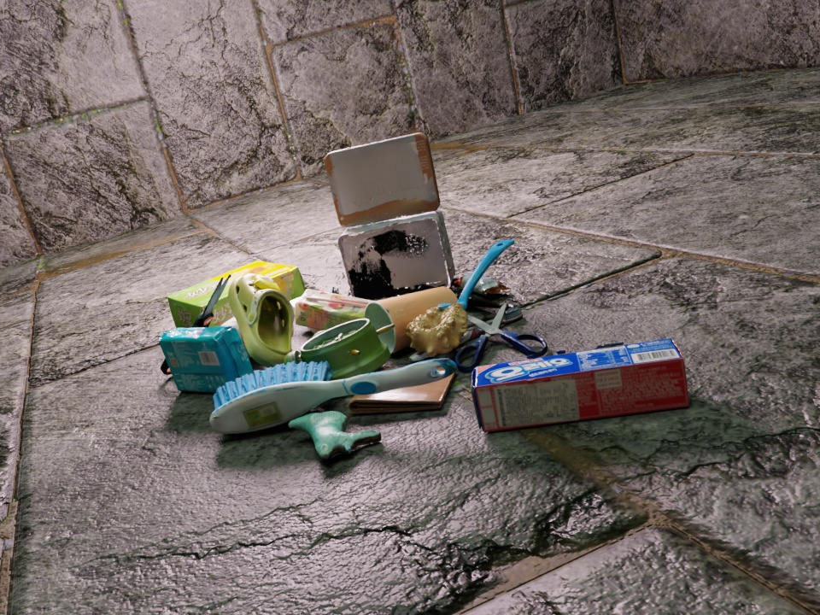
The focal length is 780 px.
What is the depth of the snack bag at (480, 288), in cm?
124.3
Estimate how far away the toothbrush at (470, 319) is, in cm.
107.0
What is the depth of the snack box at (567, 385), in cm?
80.8
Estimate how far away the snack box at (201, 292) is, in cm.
144.2
